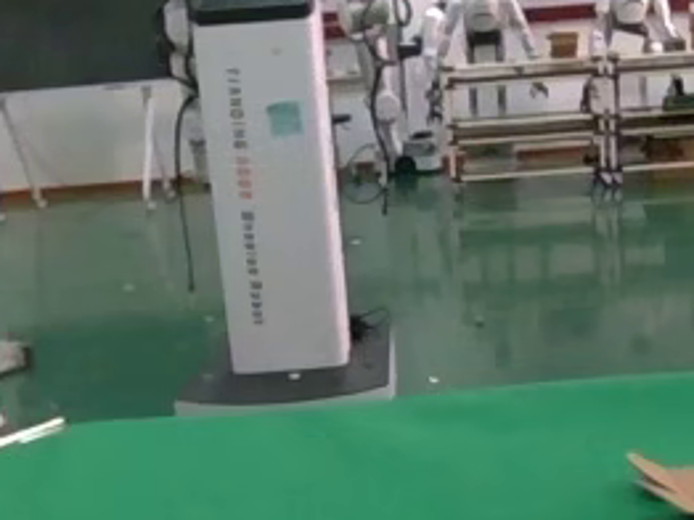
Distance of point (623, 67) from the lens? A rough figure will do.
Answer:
5.8 meters
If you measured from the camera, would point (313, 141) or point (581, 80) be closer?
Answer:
point (313, 141)
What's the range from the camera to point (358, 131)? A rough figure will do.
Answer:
6.0 meters
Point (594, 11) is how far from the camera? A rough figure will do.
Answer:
6.5 meters
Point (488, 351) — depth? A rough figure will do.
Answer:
3.4 meters
